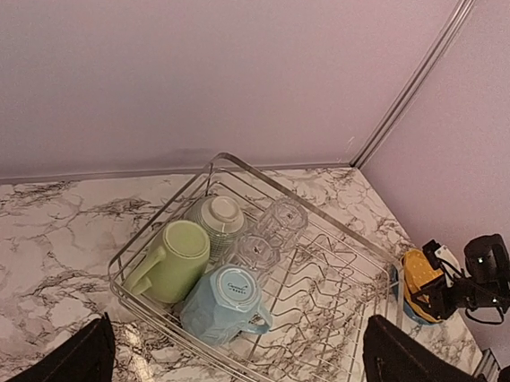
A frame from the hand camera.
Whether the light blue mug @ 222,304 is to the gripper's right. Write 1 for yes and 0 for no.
0

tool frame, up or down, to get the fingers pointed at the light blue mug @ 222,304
You'd move down.

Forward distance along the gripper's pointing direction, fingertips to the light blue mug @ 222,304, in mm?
155 millimeters in the pointing direction.

